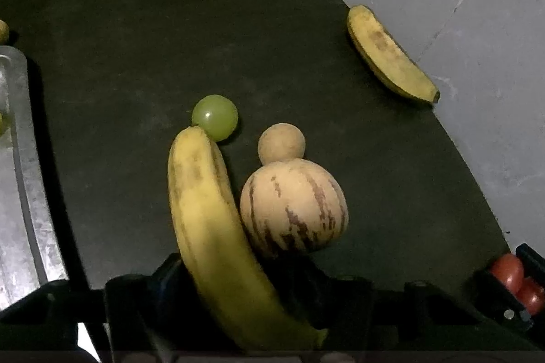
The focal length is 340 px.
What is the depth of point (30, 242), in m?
0.160
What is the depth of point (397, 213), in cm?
20.1
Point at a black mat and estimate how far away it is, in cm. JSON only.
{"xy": [144, 11], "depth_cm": 24.4}
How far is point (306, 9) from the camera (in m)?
0.272
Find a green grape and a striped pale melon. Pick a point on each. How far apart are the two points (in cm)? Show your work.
Green grape: at (214, 116), depth ~ 18.5 cm
Striped pale melon: at (292, 212), depth ~ 13.7 cm
Difference in the image plane ~ 6.0 cm
Depth difference = 18.5 - 13.7 = 4.8 cm
Straight-line distance = sqrt(difference in the image plane**2 + depth difference**2) = sqrt(6.0**2 + 4.8**2) = 7.7 cm
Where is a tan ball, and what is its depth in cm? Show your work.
Pixel: (280, 142)
Edges: (257, 147), (305, 138)
Size in the image = sqrt((305 - 257)**2 + (147 - 138)**2) = 49 px
Real size ~ 2.7 cm
Distance = focal length * real size / size in the image = 340 * 2.7 / 49 = 18.7 cm
